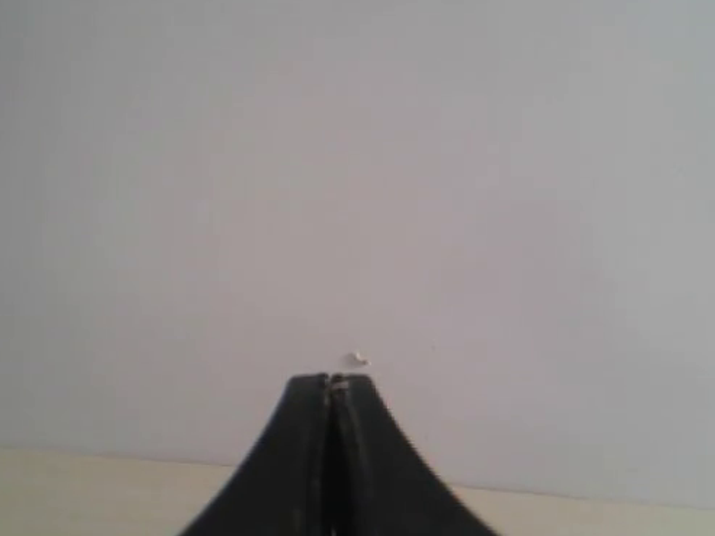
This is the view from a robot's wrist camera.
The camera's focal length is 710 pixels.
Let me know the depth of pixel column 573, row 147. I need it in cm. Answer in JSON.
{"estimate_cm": 66.2}
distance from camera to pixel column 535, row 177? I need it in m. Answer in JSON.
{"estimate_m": 0.666}
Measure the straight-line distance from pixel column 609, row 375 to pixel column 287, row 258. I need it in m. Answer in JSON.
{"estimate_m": 0.352}
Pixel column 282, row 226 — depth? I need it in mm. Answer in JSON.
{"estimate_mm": 644}
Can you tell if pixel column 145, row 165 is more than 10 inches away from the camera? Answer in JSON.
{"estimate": true}
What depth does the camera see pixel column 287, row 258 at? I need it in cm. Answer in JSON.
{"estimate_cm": 65.4}
